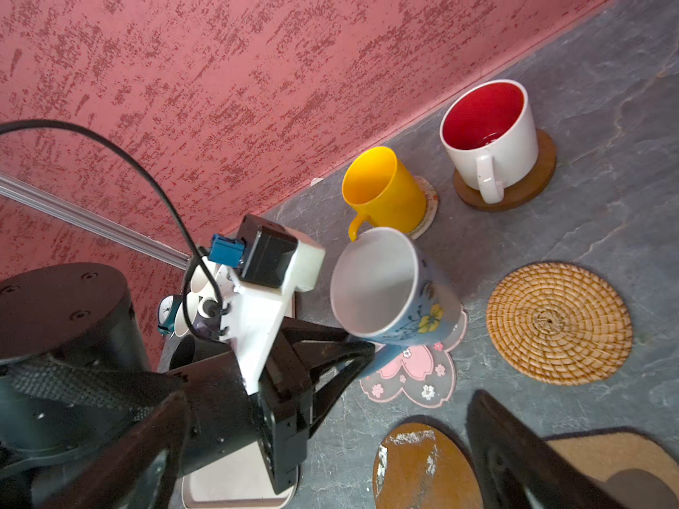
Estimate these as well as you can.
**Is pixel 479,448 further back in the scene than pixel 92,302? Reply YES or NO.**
NO

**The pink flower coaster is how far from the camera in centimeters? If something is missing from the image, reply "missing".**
The pink flower coaster sits about 33.6 cm away.

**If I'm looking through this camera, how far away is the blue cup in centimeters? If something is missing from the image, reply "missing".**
It's roughly 19.9 cm from the lens.

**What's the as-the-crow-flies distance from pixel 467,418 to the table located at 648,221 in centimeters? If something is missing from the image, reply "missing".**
I'd say 30.0 cm.

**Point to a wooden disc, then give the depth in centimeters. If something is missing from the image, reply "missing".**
539,180, 32.7 cm

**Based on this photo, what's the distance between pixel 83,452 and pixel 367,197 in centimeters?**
I'd say 35.6 cm.

